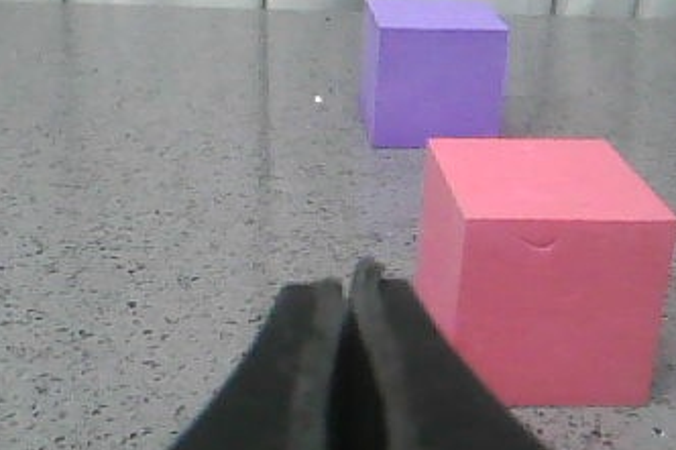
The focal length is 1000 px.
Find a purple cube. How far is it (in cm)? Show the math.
Location: (434, 49)
Edge pixels: (364, 70), (504, 76)
Size in pixels = sqrt((504 - 364)^2 + (76 - 70)^2) = 140 px
True size: about 6.6 cm
Distance from the camera = focal length * true size / size in pixels = 1000 * 6.6 / 140 = 47.1 cm
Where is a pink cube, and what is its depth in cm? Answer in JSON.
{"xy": [548, 241], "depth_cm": 27.1}
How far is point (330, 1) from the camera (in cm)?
73.5
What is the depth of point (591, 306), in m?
0.279
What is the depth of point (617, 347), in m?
0.284
